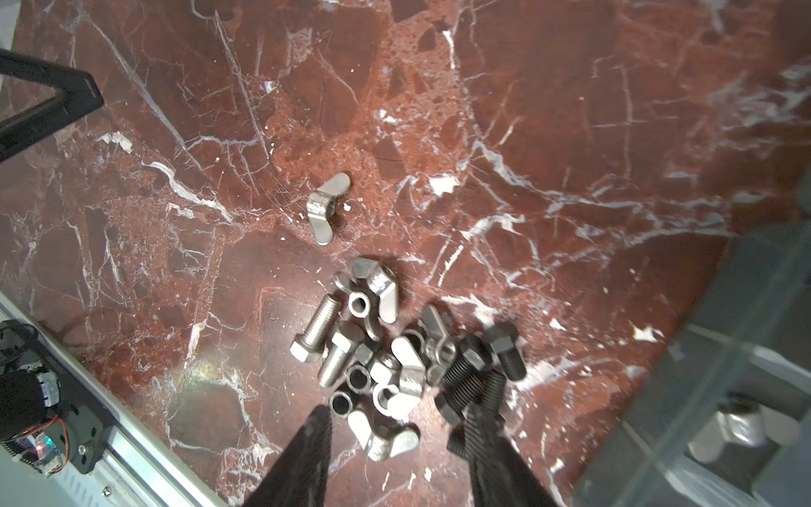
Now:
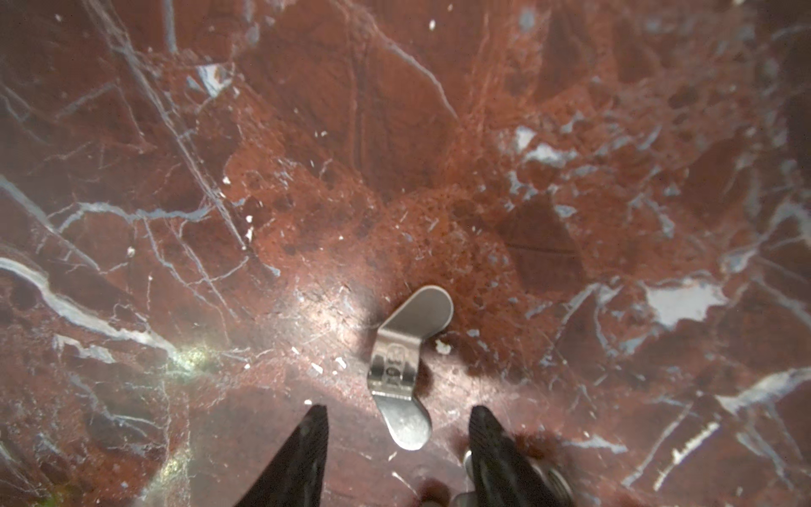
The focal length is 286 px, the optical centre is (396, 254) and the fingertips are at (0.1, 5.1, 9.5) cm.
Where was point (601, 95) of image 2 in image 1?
[409, 98]
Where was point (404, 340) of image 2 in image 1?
[325, 192]
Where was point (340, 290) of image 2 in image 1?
[305, 178]
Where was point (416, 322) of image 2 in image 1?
[333, 187]
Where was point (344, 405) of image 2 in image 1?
[299, 240]
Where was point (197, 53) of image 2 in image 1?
[265, 76]
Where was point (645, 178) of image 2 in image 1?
[426, 130]
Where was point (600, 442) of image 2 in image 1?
[413, 258]
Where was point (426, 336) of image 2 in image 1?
[336, 195]
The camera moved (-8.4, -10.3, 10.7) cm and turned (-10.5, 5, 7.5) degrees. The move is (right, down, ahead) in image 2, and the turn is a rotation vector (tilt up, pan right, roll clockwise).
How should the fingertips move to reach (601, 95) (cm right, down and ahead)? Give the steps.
In image 1: (409, 98)
Lens distortion: small
Without the rotation = (409, 98) rotated by (10.5, -5, -7.5) degrees = (357, 22)
Shift in x = 357 − 601 = -244 px
Pixels from centre = 357 − 396 = -39 px
Depth = (focal length × move right − pixels from centre × move ahead) ÷ shift = (286 × (-8.4) − (-39) × 10.7) ÷ (-244) = (-2402.4 − (-417.3)) ÷ (-244) = -1985.1 ÷ (-244) = 8.1 cm
Right of the camera ≈ 5.9 cm
Down from the camera ≈ -4.2 cm
From the fingertips = (right, down, depth) − fingertips = (5.9, -4.2, 8.1) − (0.1, 5.1, 9.5) = (5.8, -9.3, -1.4) cm
If I closed now, would that point be between the fingertips? no
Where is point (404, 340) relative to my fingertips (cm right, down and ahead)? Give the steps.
In image 1: (325, 192)
Lens distortion: small
Without the rotation = (325, 192) rotated by (10.5, -5, -7.5) degrees = (281, 144)
Shift in y = 144 − 340 = -196 px
Pixels from centre = 144 − 254 = -110 px
Depth = (focal length × move down − pixels from centre × move ahead) ÷ shift = (286 × (-10.3) − (-110) × 10.7) ÷ (-196) = (-2945.8 − (-1177)) ÷ (-196) = -1768.8 ÷ (-196) = 9.0 cm
Right of the camera ≈ 0.3 cm
Down from the camera ≈ 2.5 cm
From the fingertips = (right, down, depth) − fingertips = (0.3, 2.5, 9.0) − (0.1, 5.1, 9.5) = (0.2, -2.6, -0.5) cm
If I closed now, would that point be between the fingertips? no
